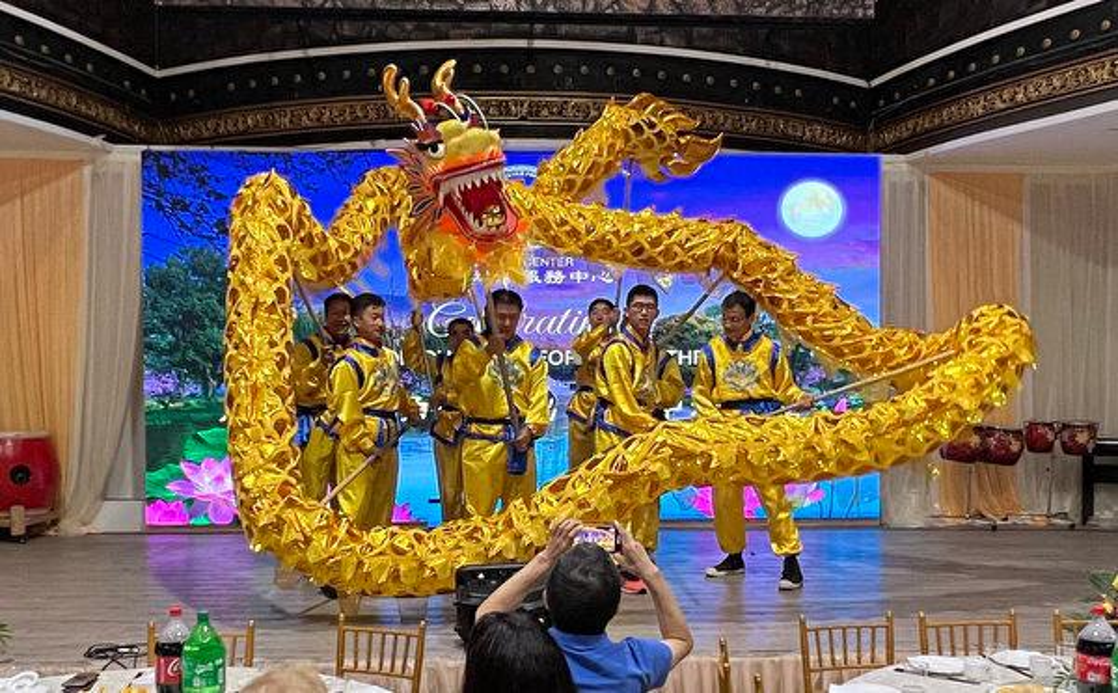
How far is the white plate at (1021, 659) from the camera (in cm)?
328.5
